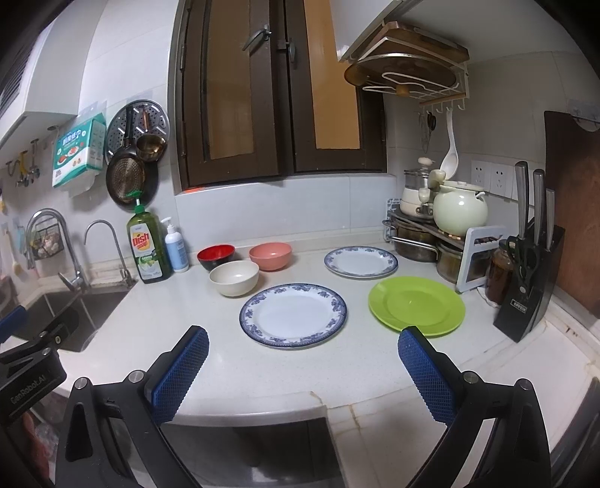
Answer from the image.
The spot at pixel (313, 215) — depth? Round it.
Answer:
Approximately 74 centimetres
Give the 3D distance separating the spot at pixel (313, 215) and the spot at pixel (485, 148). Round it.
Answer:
Approximately 58 centimetres
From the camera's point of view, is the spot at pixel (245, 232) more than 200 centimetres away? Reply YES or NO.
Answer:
NO
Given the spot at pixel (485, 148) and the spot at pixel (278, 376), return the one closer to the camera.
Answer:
The spot at pixel (278, 376)
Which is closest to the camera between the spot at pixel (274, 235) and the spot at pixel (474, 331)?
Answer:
The spot at pixel (474, 331)
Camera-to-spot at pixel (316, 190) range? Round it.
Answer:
Approximately 71 centimetres
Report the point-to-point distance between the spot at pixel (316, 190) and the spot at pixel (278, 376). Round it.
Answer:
Approximately 56 centimetres
